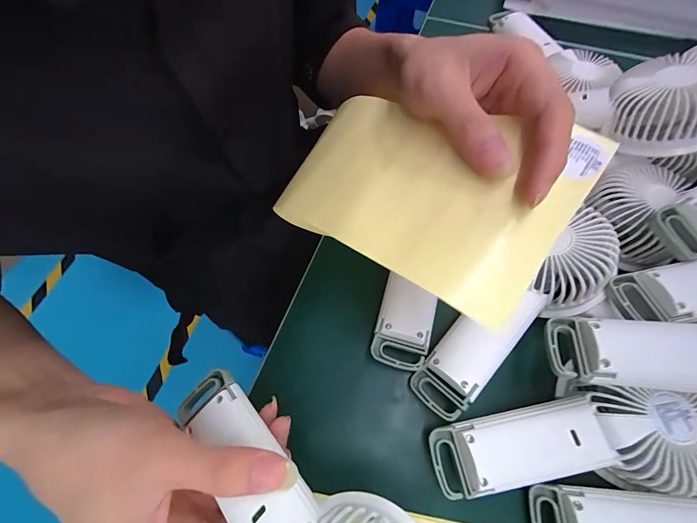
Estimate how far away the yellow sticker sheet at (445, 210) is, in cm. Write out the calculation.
Edge pixels: (337, 109), (564, 230)
Physical span: about 15.6 cm
Span in pixels = sqrt((564 - 337)^2 + (230 - 109)^2) = 257 px
Focal length: about 320 px
Depth = focal length * physical span / span in pixels = 320 * 15.6 / 257 = 19.4 cm
